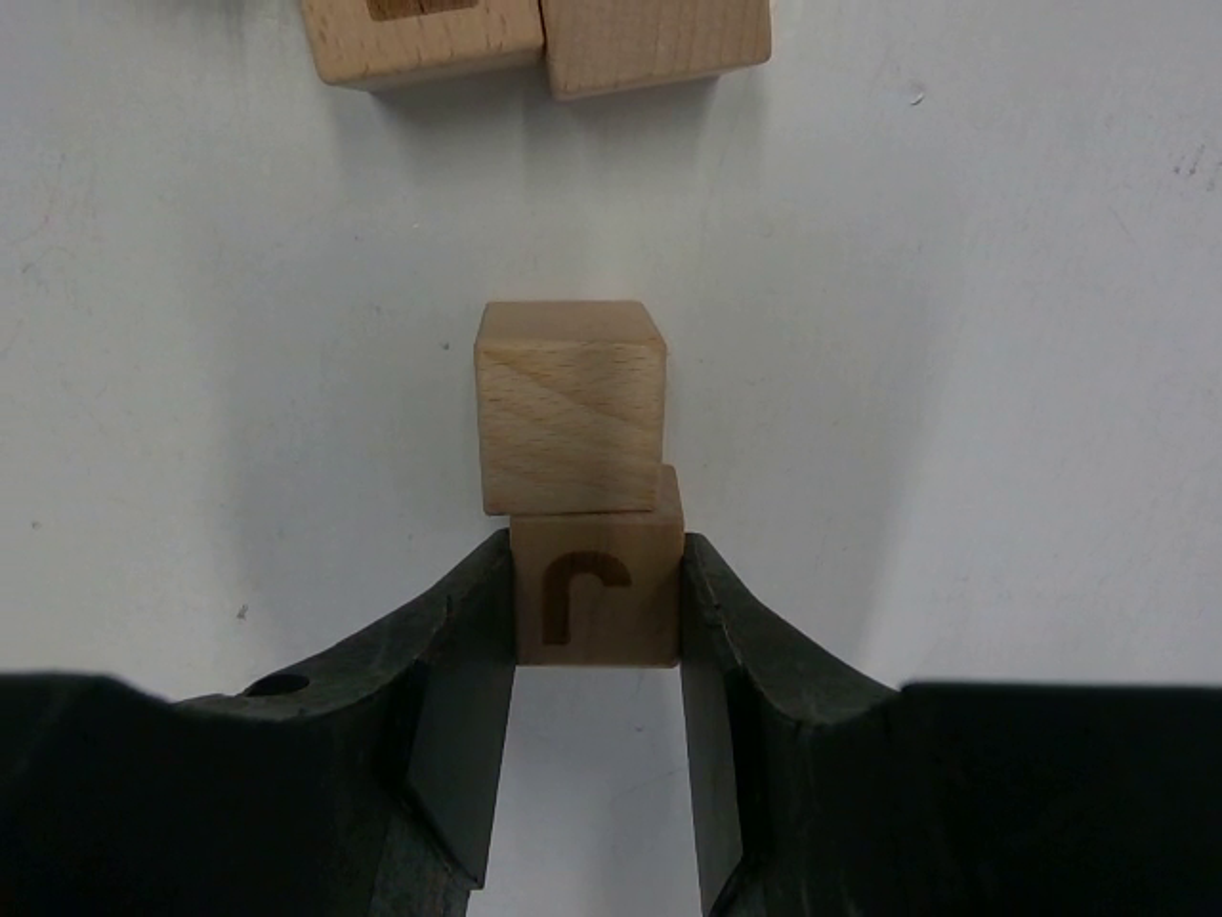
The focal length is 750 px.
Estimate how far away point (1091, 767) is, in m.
0.032
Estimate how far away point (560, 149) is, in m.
0.129
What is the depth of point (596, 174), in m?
0.132
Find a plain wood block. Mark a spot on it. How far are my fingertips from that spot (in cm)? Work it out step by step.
Where the fingertips would meet: pixel (599, 547), depth ≈ 14.9 cm
Plain wood block: pixel (608, 46), depth ≈ 9.7 cm
Forward = object depth - fingertip depth = 9.7 - 14.9 = -5.2 cm
Right of the fingertips ≈ 0.3 cm
Down from the fingertips ≈ -7.2 cm
Distance = √(forward² + right² + down²) = √((-5.2)² + 0.3² + (-7.2)²) = 8.9 cm
